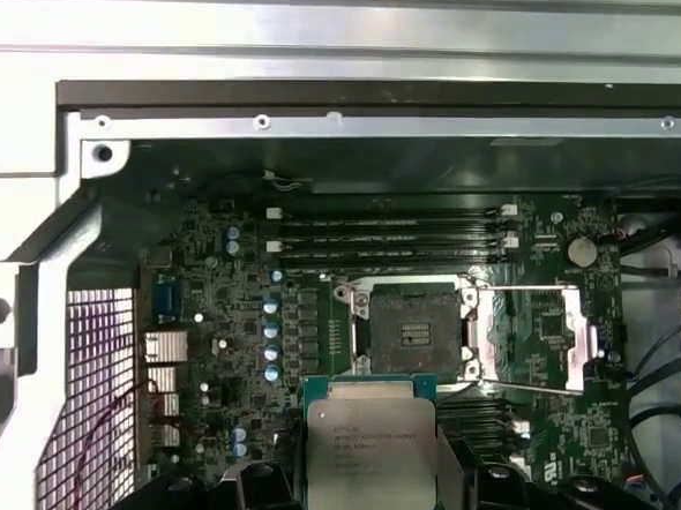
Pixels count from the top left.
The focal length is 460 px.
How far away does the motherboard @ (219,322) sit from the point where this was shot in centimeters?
28.7 cm

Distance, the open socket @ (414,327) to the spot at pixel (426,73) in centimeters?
18.1 cm

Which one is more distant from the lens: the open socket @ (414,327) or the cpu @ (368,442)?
the open socket

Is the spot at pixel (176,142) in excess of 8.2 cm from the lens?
yep

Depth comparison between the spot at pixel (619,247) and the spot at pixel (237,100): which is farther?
the spot at pixel (619,247)

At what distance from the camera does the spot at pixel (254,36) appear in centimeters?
32.2 cm

